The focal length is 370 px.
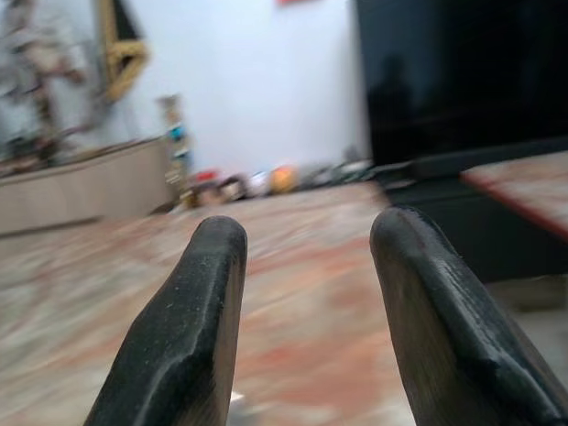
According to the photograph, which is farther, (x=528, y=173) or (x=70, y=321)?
(x=528, y=173)

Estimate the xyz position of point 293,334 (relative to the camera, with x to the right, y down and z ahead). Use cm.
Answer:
(1.0, 12.7, 38.4)

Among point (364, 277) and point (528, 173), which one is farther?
point (528, 173)

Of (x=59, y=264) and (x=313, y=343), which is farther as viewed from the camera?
(x=59, y=264)

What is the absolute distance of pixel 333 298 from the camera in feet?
1.440

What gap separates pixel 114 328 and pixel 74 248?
0.485m

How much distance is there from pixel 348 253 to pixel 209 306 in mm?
500

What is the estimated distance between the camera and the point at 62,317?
0.520m

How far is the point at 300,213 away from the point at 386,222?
687mm

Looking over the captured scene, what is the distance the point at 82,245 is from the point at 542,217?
3.010 feet

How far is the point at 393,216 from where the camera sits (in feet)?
0.323

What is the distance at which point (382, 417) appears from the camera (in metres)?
0.270

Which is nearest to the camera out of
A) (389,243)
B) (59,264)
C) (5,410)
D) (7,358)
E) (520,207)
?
(389,243)

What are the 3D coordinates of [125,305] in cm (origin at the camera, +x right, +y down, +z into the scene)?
(-22.3, 13.0, 51.8)

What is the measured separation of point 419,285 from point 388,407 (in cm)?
25.3

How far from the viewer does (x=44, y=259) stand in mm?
829

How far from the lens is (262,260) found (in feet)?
1.899

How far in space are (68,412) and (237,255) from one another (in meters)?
0.360

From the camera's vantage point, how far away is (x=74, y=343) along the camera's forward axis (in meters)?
0.452

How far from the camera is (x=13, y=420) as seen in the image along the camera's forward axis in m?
0.344

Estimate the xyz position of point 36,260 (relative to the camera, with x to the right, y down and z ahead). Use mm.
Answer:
(-564, 108, 834)

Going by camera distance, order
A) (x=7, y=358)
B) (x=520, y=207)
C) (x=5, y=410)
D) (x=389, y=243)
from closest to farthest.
(x=389, y=243) < (x=5, y=410) < (x=7, y=358) < (x=520, y=207)

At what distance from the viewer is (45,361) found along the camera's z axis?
1.397 ft
